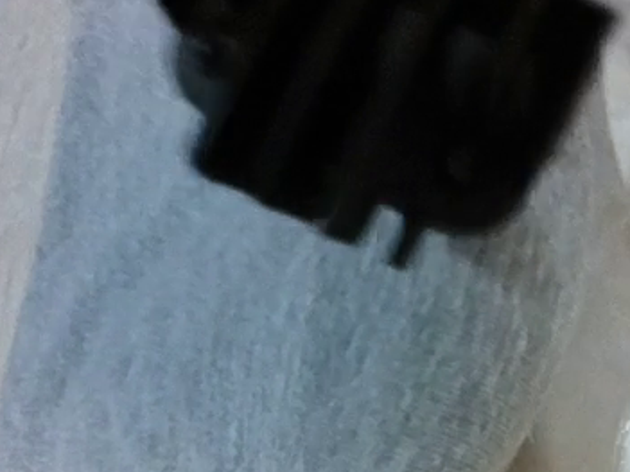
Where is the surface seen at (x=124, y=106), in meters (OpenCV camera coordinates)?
(-0.081, -0.056, 0.250)

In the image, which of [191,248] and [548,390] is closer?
[548,390]

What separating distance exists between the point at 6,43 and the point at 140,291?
333 mm

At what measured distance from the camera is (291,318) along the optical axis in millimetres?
154

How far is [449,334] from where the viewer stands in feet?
0.400

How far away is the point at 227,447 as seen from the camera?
15.8 cm

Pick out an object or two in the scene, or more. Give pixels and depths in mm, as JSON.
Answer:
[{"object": "shirt", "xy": [259, 402], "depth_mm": 154}]

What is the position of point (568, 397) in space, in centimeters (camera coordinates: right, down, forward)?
(5.0, 3.2, 11.1)

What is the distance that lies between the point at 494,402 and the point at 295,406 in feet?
0.172

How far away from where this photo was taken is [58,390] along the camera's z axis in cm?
22.7

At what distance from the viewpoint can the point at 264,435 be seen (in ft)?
0.491

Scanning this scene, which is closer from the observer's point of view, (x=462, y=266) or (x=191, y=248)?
(x=462, y=266)

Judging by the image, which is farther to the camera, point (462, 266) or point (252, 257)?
point (252, 257)

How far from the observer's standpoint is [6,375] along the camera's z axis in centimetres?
26.7

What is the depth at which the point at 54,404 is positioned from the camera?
22.7 cm

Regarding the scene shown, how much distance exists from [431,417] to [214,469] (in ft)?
0.234

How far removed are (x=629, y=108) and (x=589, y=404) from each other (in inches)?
2.52

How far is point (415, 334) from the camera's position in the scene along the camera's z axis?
127mm
